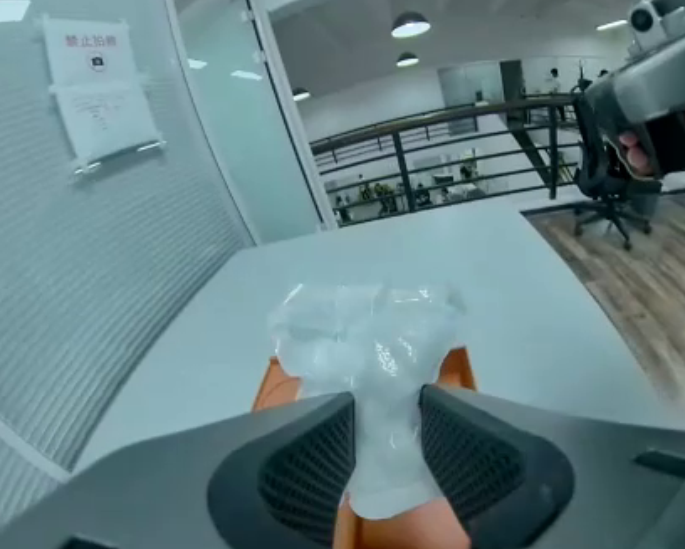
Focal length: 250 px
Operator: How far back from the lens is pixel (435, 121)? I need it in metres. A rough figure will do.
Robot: 1.7 meters
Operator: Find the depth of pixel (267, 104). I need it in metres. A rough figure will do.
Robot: 1.5 meters
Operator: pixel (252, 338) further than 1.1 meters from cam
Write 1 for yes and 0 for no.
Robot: 0
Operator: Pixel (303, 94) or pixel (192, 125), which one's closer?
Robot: pixel (192, 125)
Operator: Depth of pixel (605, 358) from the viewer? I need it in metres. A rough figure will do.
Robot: 0.2 meters
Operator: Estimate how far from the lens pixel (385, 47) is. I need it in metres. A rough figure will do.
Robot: 4.0 meters
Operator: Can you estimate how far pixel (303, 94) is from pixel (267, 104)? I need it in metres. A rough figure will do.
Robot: 4.6 meters
